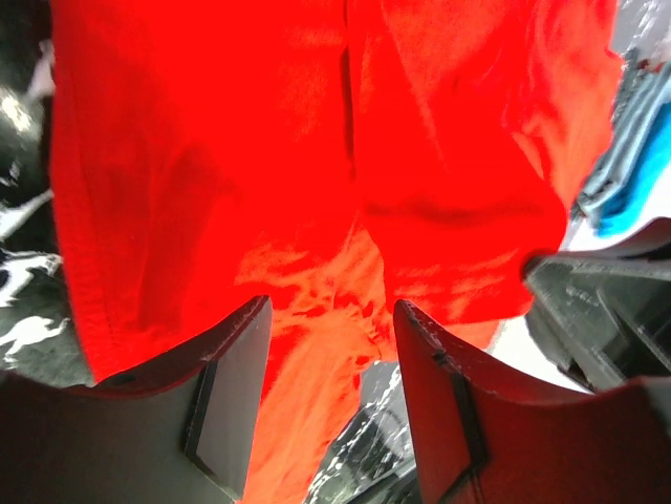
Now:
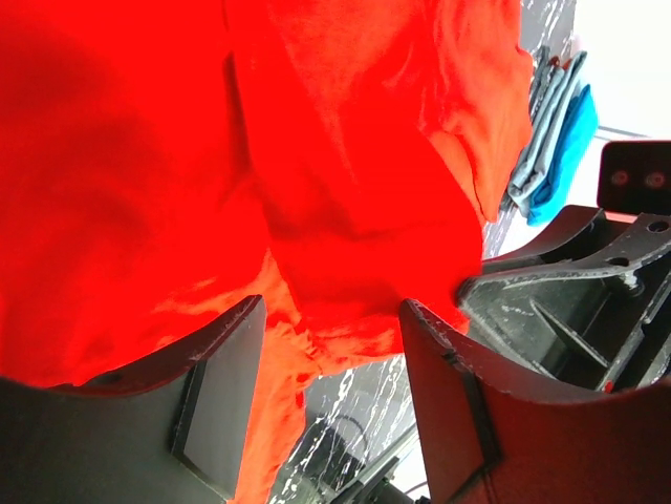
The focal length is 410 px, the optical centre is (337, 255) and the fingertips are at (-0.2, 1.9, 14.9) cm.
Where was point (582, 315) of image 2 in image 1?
[653, 315]
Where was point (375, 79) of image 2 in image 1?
[464, 77]
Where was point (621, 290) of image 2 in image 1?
out of view
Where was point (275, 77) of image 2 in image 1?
[380, 72]
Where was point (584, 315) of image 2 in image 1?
[656, 315]
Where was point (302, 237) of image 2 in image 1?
[390, 216]
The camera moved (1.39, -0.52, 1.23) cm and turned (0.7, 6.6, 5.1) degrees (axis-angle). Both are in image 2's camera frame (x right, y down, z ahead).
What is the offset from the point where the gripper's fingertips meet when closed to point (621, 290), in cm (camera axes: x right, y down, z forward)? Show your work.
Same point in image 1: out of view, so can't triangulate
Depth by eye ≈ 18.1 cm
Right of the camera ≈ 12.7 cm
Down from the camera ≈ 1.5 cm
Offset = (right, down, depth) − fingertips = (12.7, 1.5, 18.1) − (-0.2, 1.9, 14.9) = (12.9, -0.4, 3.2) cm
Between the fingers? no
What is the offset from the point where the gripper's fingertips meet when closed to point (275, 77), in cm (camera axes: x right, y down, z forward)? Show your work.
Same point in image 1: (380, 72)
Lens distortion: small
Without the rotation = (380, 72) rotated by (-0.7, -6.6, -5.1) degrees = (317, 78)
Parallax in x = 317 − 275 = 42 px
Pixels from centre = 317 − 337 = -20 px
Depth = (focal length × move right − pixels from centre × move ahead) / parallax = (410 × 1.39 − (-20) × 1.23) / 42 = (569.9 − (-24.6)) / 42 = 594.5 / 42 = 14.2 cm
Right of the camera = (x − centre x) × depth / focal length = (275 − 337) × 14.2 / 410 = -2.1 cm
Down from the camera = (y − centre y) × depth / focal length = (77 − 255) × 14.2 / 410 = -6.2 cm
Offset = (right, down, depth) − fingertips = (-2.1, -6.2, 14.2) − (-0.2, 1.9, 14.9) = (-1.9, -8.1, -0.7) cm
Between the fingers? no
